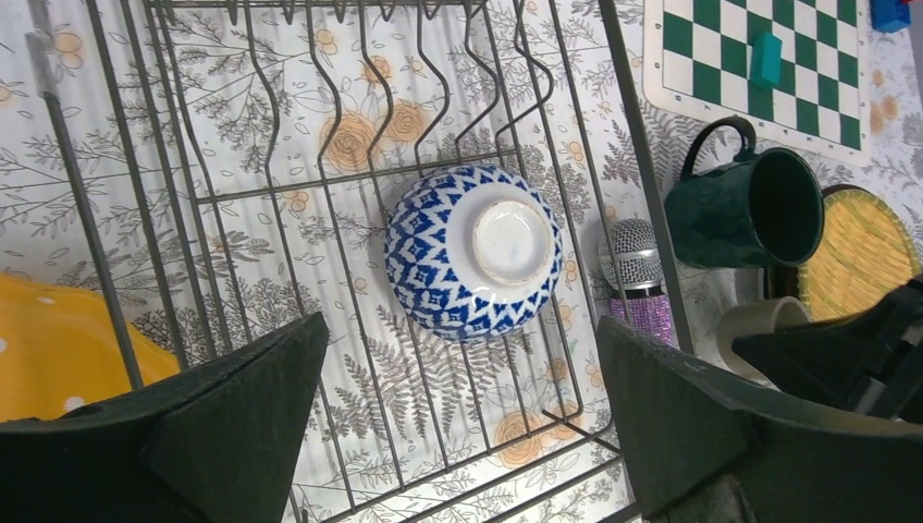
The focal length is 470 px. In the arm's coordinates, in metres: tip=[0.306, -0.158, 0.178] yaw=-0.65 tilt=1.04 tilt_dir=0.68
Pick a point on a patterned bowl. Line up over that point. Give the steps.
Patterned bowl: at (472, 242)
Spot straight below the gripper: (360, 323)
Gap right in the image ≈ 0.043 m
Gap up in the image ≈ 0.043 m
Image right, in the arm's axes = (cos(yaw), sin(yaw)) = (cos(-0.65), sin(-0.65)) = (0.796, -0.605)
Image up, in the arm's axes = (-sin(yaw), cos(yaw)) = (0.605, 0.796)
Move = gap right × image right + gap up × image up = 0.043 × (0.796, -0.605) + 0.043 × (0.605, 0.796) = (0.060, 0.008) m
Target = tip + move = (0.306, -0.158) + (0.060, 0.008) = (0.366, -0.150) m
Length of the move = √(0.060² + 0.008²) = 0.061 m
Lined up to begin with (within 0.02 m)? 0.061 ≥ 0.02, so no
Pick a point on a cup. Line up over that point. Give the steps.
Cup: at (764, 316)
Spot straight below the gripper: (360, 323)
Gap right in the image ≈ 0.296 m
Gap up in the image ≈ 0.006 m
Image right, in the arm's axes = (cos(yaw), sin(yaw)) = (cos(-0.65), sin(-0.65)) = (0.796, -0.605)
Image up, in the arm's axes = (-sin(yaw), cos(yaw)) = (0.605, 0.796)
Move = gap right × image right + gap up × image up = 0.296 × (0.796, -0.605) + 0.006 × (0.605, 0.796) = (0.239, -0.174) m
Target = tip + move = (0.306, -0.158) + (0.239, -0.174) = (0.545, -0.332) m
Length of the move = √(0.239² + (-0.174)²) = 0.296 m
Lined up to begin with (within 0.02 m)? 0.296 ≥ 0.02, so no
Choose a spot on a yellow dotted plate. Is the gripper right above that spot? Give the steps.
Yellow dotted plate: at (62, 369)
Spot straight below the gripper: (360, 323)
Gap right in the image ≈ -0.151 m
Gap up in the image ≈ -0.024 m
Image right, in the arm's axes = (cos(yaw), sin(yaw)) = (cos(-0.65), sin(-0.65)) = (0.796, -0.605)
Image up, in the arm's axes = (-sin(yaw), cos(yaw)) = (0.605, 0.796)
Move = gap right × image right + gap up × image up = -0.151 × (0.796, -0.605) + (-0.024) × (0.605, 0.796) = (-0.135, 0.072) m
Target = tip + move = (0.306, -0.158) + (-0.135, 0.072) = (0.171, -0.086) m
Length of the move = √((-0.135)² + 0.072²) = 0.153 m
Lined up (within 0.02 m)? 0.153 ≥ 0.02, so no
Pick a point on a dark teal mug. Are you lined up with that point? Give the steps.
Dark teal mug: at (745, 207)
Spot straight below the gripper: (360, 323)
Gap right in the image ≈ 0.250 m
Gap up in the image ≈ 0.082 m
Image right, in the arm's axes = (cos(yaw), sin(yaw)) = (cos(-0.65), sin(-0.65)) = (0.796, -0.605)
Image up, in the arm's axes = (-sin(yaw), cos(yaw)) = (0.605, 0.796)
Move = gap right × image right + gap up × image up = 0.250 × (0.796, -0.605) + 0.082 × (0.605, 0.796) = (0.249, -0.086) m
Target = tip + move = (0.306, -0.158) + (0.249, -0.086) = (0.555, -0.244) m
Length of the move = √(0.249² + (-0.086)²) = 0.263 m
Lined up (within 0.02 m)? 0.263 ≥ 0.02, so no
